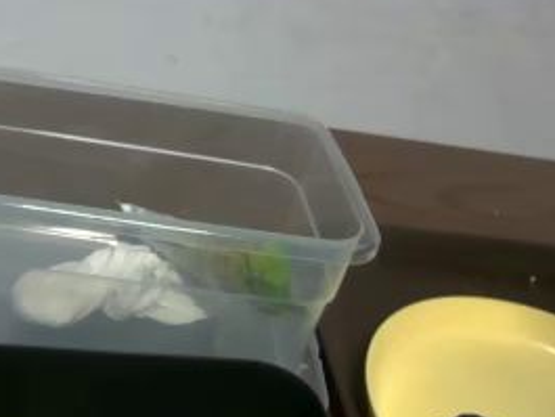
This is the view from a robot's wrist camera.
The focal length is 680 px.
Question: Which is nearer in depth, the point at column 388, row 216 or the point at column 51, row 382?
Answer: The point at column 51, row 382

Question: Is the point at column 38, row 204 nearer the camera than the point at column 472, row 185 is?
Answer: Yes

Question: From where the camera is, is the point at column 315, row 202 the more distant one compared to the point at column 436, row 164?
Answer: No

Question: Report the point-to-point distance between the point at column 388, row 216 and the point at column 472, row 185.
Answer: 11.6 cm

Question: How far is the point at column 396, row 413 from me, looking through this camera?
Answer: 33.2 cm

